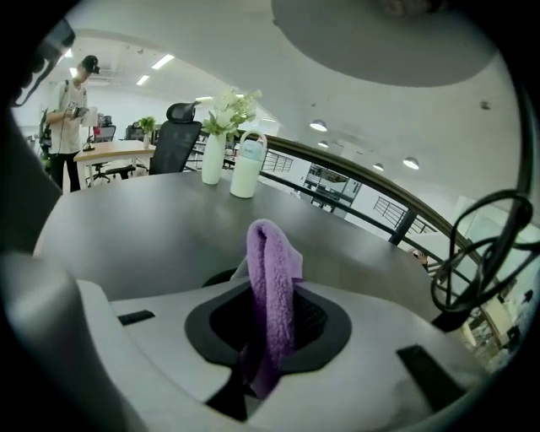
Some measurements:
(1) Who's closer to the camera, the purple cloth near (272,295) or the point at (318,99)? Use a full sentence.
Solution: Depth-wise, of the purple cloth near (272,295) and the point at (318,99), the nearer is the purple cloth near (272,295).
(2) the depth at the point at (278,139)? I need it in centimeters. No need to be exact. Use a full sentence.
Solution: From the viewpoint of this photo, the point at (278,139) is 66 cm away.
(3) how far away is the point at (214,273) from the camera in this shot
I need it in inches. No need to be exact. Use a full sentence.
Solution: The camera sees the point at (214,273) at a depth of 6 in.
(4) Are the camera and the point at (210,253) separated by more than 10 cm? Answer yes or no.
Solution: Yes
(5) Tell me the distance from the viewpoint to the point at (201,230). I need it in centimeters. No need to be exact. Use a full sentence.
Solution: Seen from the camera, the point at (201,230) lies at a depth of 23 cm.
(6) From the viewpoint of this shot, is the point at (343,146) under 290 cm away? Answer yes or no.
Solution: No
